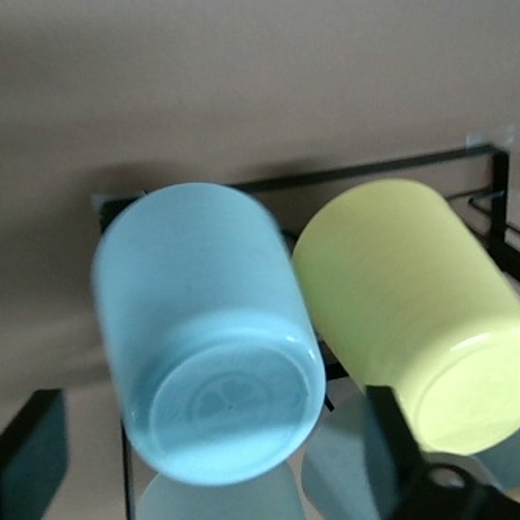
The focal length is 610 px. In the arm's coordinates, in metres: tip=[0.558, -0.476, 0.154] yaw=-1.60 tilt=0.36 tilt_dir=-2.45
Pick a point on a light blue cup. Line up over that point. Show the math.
Light blue cup: at (210, 345)
Where the gripper would land: (215, 402)
Gap right in the picture ≈ 0.000 m
Gap up in the picture ≈ 0.017 m
Picture right, in the arm's axes = (cos(yaw), sin(yaw)) = (cos(-1.60), sin(-1.60)) = (-0.029, -1.000)
Picture up, in the arm's axes = (-sin(yaw), cos(yaw)) = (1.000, -0.029)
Move = gap right × picture right + gap up × picture up = 0.000 × (-0.029, -1.000) + 0.017 × (1.000, -0.029) = (0.017, 0.000) m
Target = tip + move = (0.558, -0.476) + (0.017, 0.000) = (0.575, -0.476) m
Distance to move = √(0.017² + 0.000²) = 0.017 m
Lined up already (within 0.02 m)? 0.017 < 0.02, so yes
